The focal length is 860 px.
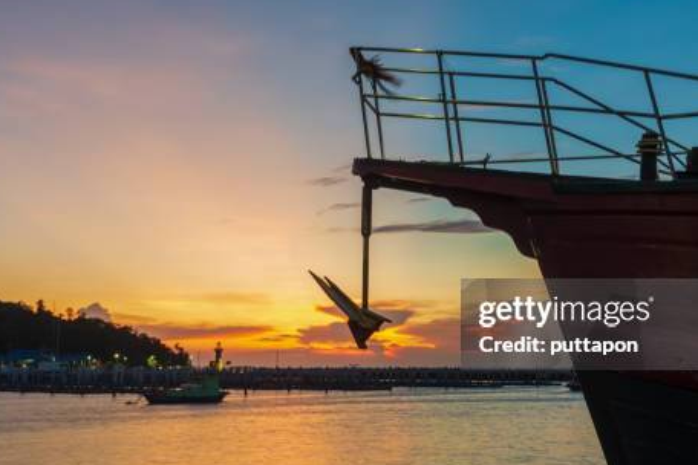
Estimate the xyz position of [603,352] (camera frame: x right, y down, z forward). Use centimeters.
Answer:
(249, 118, 836)

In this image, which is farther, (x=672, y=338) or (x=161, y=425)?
(x=161, y=425)

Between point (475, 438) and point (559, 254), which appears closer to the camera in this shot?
point (559, 254)

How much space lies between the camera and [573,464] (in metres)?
42.6

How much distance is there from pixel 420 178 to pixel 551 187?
4.64 feet

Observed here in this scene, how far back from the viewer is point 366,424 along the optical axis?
247 ft

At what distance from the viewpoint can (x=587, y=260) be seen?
27.2 ft

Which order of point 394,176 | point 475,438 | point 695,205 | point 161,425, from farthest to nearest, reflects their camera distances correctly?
point 161,425 > point 475,438 > point 394,176 > point 695,205

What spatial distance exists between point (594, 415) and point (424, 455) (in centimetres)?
3955

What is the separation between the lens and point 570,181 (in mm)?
8389

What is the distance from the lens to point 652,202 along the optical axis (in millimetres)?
7957

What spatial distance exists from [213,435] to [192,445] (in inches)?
378

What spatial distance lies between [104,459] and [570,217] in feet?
134

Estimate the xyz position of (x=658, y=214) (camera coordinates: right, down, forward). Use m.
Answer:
(2.89, -0.16, 7.95)

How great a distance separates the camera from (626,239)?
810cm

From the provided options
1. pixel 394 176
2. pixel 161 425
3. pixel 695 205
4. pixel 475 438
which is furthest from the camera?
pixel 161 425

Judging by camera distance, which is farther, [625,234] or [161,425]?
[161,425]

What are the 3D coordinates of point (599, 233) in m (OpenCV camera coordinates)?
(2.41, 0.01, 8.23)

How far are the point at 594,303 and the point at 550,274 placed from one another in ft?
1.70

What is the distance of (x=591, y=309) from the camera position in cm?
839

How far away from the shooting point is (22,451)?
48.9 m

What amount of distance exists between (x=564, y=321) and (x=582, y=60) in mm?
2678

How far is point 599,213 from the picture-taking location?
8.21 m
